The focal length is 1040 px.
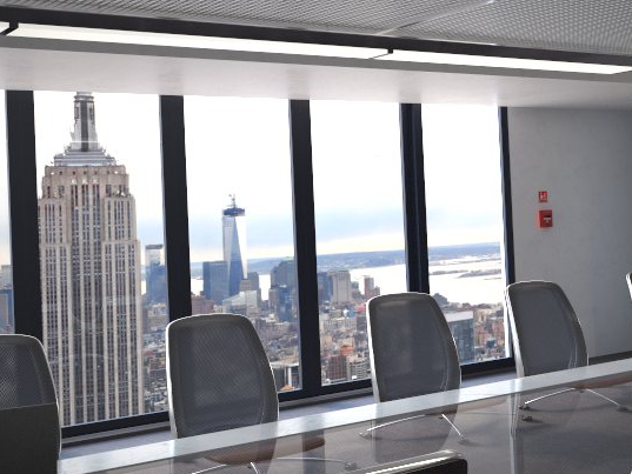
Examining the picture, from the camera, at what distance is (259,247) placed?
28.5 feet

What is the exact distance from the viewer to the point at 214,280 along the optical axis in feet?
27.8

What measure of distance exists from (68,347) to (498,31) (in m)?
4.71

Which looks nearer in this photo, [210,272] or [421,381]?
[421,381]

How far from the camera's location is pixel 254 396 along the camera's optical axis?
455 cm

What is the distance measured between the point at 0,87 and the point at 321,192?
2.83 metres

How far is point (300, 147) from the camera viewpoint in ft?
29.1

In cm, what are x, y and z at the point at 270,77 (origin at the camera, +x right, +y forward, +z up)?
(-31, 719, 110)

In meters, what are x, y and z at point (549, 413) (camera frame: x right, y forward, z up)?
(0.92, 4.11, -0.70)

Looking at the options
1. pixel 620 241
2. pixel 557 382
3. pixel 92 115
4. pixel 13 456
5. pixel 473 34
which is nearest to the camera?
pixel 13 456

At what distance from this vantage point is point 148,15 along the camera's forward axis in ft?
12.1

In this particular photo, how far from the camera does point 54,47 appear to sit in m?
5.84

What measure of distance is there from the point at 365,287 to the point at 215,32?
4409 mm

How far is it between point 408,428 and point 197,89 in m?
4.36

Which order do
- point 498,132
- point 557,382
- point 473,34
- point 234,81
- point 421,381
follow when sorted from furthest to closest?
point 498,132 > point 234,81 > point 421,381 > point 557,382 > point 473,34

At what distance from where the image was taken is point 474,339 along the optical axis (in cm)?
978

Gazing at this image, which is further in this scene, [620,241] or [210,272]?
[620,241]

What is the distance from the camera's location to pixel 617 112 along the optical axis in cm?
1077

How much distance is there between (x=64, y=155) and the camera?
787 cm

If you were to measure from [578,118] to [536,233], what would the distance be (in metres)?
1.34

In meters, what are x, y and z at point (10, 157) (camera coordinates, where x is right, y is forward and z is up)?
(-2.15, 7.66, 0.57)

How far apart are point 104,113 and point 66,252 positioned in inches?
42.2

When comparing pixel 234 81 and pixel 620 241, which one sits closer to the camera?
pixel 234 81
